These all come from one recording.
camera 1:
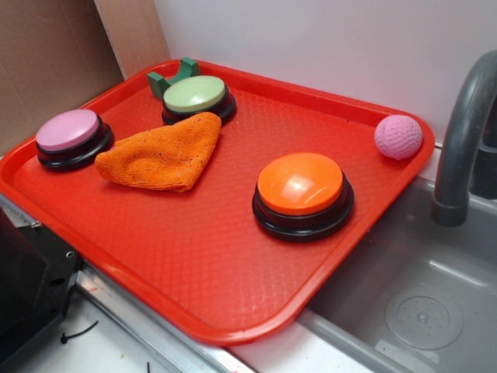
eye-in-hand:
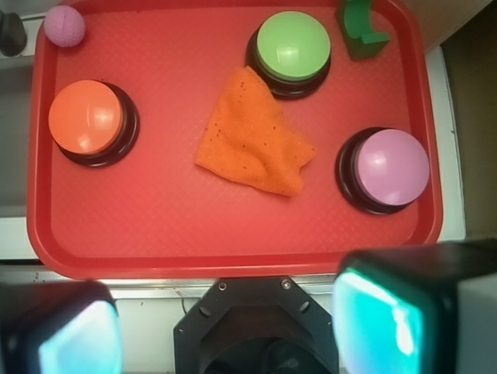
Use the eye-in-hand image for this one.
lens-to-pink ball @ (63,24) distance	26.4 centimetres
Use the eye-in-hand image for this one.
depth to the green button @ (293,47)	27.4 centimetres
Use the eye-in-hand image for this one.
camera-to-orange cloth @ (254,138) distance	27.6 centimetres
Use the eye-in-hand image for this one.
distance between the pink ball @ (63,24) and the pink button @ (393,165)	34.0 centimetres
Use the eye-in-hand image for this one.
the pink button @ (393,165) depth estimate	26.7 centimetres
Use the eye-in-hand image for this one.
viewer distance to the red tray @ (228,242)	28.3 centimetres
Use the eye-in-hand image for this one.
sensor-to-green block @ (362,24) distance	30.2 centimetres
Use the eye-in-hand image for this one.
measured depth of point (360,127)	30.7 centimetres
